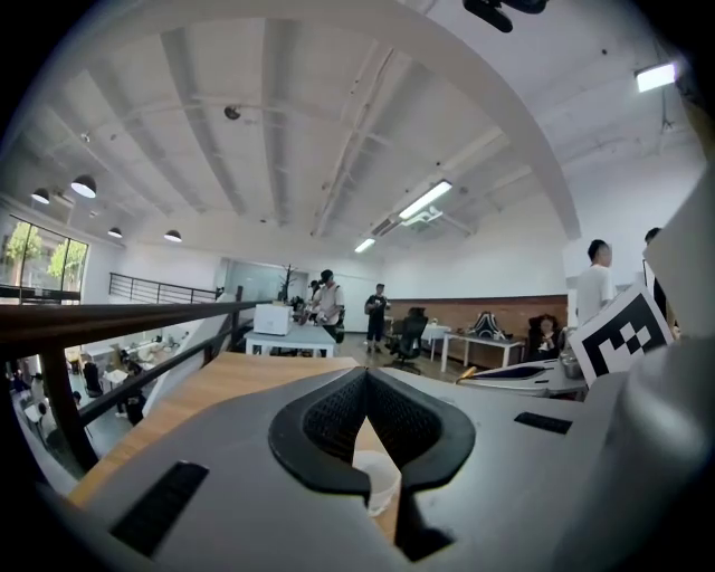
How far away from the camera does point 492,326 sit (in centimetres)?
209.9

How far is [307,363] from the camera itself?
873 millimetres

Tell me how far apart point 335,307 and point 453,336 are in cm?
196.0

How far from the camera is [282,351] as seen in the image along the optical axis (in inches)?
109.25

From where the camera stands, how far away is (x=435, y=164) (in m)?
2.224

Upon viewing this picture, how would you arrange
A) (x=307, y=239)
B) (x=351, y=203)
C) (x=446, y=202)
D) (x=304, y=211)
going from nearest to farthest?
(x=446, y=202) < (x=351, y=203) < (x=304, y=211) < (x=307, y=239)

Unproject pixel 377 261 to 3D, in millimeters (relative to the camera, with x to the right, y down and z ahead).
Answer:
(593, -868, 6227)

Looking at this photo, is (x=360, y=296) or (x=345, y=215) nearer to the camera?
(x=345, y=215)

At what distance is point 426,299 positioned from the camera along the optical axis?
163.32 inches

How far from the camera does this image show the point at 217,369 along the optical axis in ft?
1.863

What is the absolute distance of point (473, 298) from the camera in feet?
9.681

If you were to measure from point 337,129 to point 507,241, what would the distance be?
3283mm

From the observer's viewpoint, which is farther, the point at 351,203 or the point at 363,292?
the point at 363,292

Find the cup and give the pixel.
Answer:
(378, 483)

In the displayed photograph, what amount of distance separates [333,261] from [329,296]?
355.0 centimetres

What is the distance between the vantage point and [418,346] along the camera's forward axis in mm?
2521

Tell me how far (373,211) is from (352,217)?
0.659m

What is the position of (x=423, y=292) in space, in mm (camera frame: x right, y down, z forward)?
(1617, 179, 4198)
